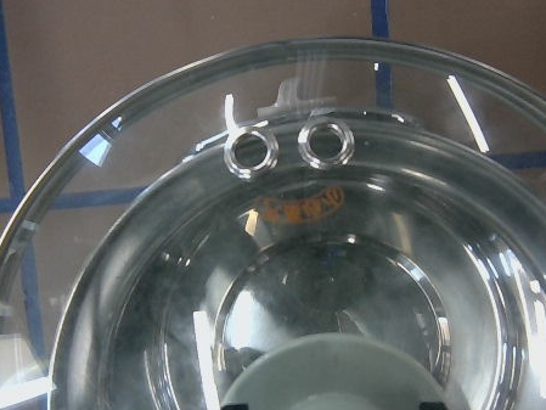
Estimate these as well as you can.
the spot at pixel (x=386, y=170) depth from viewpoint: 9.4 inches
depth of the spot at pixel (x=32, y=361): 8.4 inches
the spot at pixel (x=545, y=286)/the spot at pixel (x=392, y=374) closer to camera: the spot at pixel (x=392, y=374)
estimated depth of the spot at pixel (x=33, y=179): 14.7 inches
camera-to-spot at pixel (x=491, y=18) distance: 13.2 inches
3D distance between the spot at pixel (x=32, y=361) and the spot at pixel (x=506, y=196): 7.7 inches
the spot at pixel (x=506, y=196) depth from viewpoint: 8.7 inches
